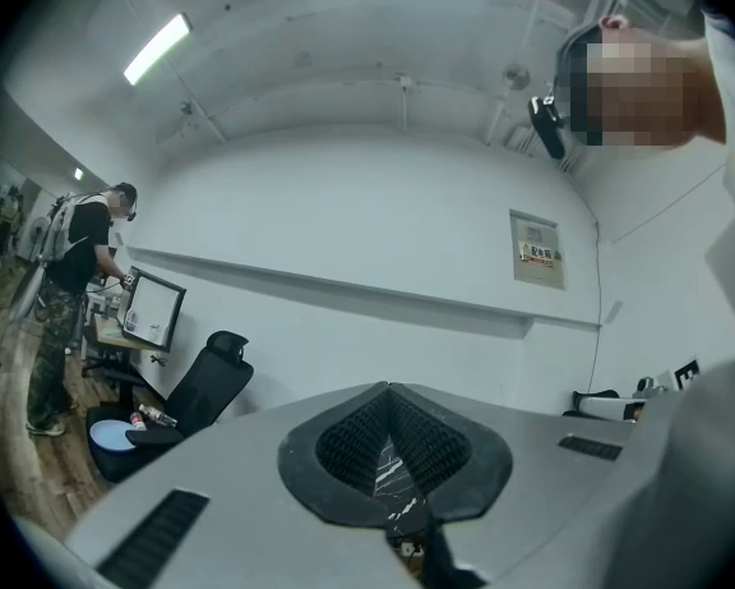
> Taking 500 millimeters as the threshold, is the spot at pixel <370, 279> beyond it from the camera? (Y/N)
Y
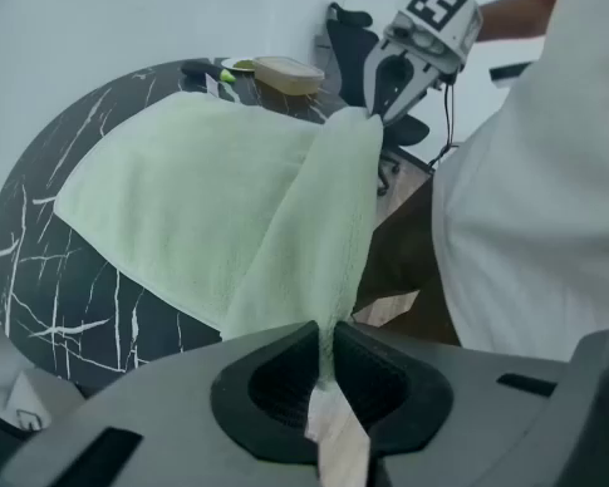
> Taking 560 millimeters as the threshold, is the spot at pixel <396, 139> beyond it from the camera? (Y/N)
Y
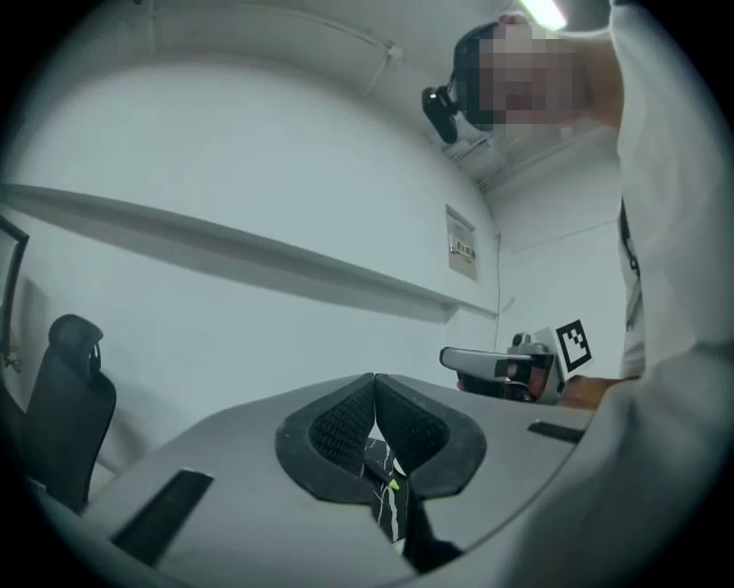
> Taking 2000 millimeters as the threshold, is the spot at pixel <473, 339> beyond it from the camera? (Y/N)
N
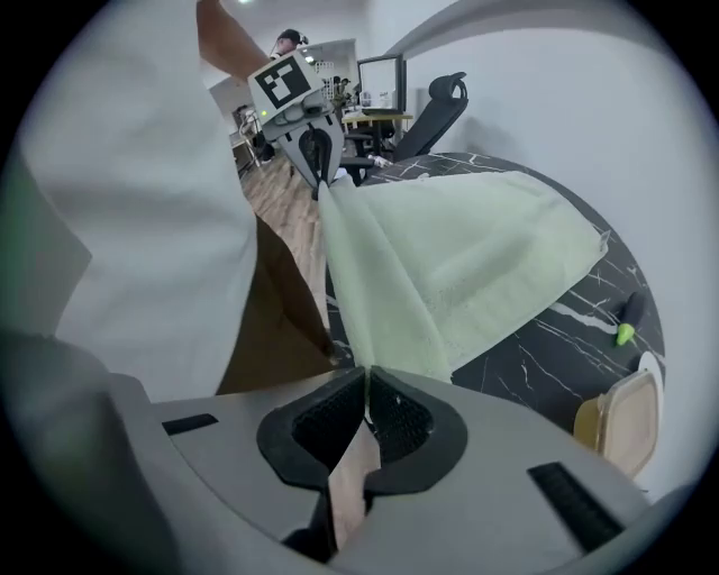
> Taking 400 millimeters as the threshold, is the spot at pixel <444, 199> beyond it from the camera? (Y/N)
N
